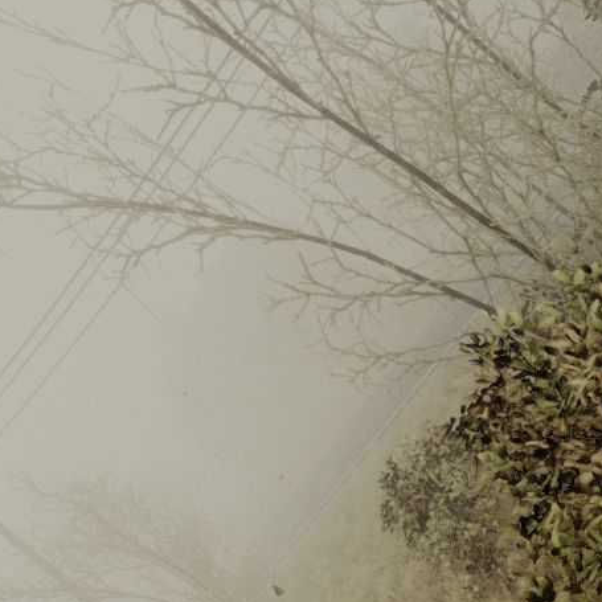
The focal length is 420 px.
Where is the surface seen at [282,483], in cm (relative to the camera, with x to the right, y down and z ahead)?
(-124, 1292, 3092)

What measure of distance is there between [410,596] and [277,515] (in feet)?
61.6

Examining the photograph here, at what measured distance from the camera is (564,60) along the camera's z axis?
2504 centimetres

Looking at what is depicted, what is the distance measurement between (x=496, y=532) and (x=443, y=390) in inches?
267

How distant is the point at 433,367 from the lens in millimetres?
17387

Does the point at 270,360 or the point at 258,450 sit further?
the point at 258,450

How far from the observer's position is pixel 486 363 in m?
3.50

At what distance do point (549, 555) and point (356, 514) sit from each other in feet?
37.8

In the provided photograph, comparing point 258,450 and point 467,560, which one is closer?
point 467,560

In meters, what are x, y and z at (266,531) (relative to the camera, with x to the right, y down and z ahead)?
(-1.96, 13.54, 25.87)

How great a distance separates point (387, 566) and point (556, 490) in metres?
8.68

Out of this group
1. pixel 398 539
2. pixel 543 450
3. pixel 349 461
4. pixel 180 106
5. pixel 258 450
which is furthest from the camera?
pixel 258 450

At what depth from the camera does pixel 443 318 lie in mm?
20430

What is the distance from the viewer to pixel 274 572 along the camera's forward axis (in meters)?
14.1

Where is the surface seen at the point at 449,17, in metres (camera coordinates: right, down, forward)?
(2.13, -4.07, 5.79)

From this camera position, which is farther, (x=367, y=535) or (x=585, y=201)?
(x=367, y=535)

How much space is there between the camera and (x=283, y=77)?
189 inches

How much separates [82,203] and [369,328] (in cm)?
2969

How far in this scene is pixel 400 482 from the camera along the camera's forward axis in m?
7.48

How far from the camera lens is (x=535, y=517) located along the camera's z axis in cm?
378

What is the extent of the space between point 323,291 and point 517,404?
28142mm

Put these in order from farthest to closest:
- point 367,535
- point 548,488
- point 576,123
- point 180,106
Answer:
point 367,535
point 180,106
point 576,123
point 548,488
